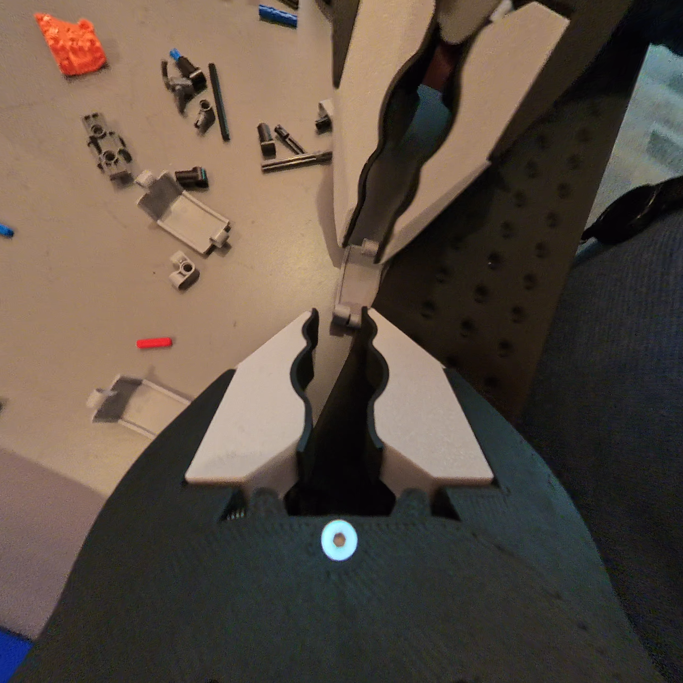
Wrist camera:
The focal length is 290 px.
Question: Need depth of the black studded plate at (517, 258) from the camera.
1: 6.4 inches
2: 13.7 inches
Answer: 1

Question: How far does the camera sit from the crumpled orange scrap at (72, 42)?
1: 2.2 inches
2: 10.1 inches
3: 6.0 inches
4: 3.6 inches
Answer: 3

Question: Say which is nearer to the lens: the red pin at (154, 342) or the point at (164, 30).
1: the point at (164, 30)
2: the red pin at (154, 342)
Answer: 2

